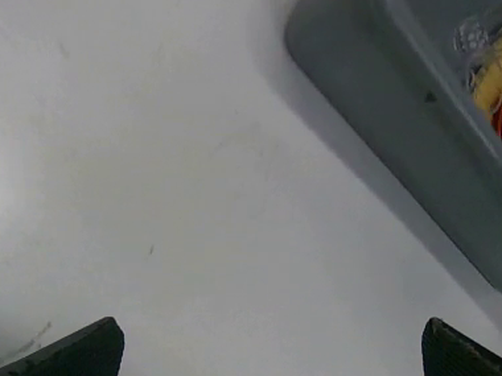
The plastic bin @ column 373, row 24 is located 0.27 m from the end effector's fingertips.
